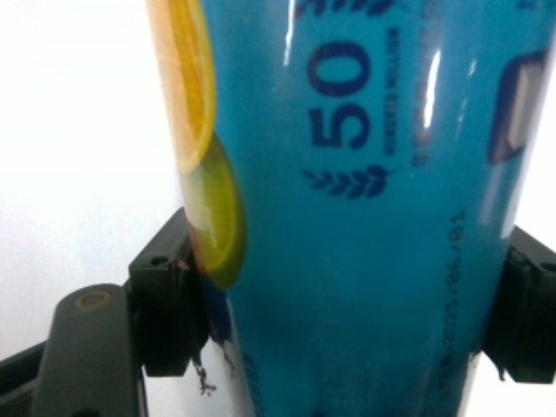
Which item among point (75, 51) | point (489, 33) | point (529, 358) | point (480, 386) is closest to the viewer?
point (489, 33)

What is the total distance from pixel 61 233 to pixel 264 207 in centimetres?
10.9

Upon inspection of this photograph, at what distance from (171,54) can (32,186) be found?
0.331 feet

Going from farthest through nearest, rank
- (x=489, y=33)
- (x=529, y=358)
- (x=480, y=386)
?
(x=480, y=386) > (x=529, y=358) > (x=489, y=33)

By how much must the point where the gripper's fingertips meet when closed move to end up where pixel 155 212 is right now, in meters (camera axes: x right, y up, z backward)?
(-0.058, 0.005, -0.025)

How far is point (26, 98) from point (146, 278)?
0.091 metres

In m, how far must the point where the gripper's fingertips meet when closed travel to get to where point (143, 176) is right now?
0.067

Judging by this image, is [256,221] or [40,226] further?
[40,226]

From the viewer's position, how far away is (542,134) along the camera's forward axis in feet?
0.523

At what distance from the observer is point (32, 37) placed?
117mm

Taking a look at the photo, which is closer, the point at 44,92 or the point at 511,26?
the point at 511,26

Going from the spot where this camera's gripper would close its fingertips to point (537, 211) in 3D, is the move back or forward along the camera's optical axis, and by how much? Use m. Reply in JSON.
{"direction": "forward", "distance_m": 0.057}

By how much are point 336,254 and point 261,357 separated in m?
0.025

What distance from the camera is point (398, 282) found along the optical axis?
5.1cm

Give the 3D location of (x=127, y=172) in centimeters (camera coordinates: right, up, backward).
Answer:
(-5.1, 1.2, -13.2)

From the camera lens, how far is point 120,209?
0.134m

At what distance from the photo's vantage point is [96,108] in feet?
0.409

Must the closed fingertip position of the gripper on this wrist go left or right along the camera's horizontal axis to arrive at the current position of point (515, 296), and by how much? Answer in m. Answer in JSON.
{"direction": "right", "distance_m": 0.030}

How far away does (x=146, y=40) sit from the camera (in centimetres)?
12.3

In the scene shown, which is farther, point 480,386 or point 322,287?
point 480,386

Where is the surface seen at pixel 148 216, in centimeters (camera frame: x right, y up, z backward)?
(-4.6, -0.3, -13.6)

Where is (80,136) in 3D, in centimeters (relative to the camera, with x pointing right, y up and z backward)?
(-6.4, 2.4, -12.6)

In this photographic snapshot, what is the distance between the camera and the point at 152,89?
126mm

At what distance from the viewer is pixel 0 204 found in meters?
0.127

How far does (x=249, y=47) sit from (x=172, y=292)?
43mm

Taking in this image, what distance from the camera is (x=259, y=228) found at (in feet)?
0.172
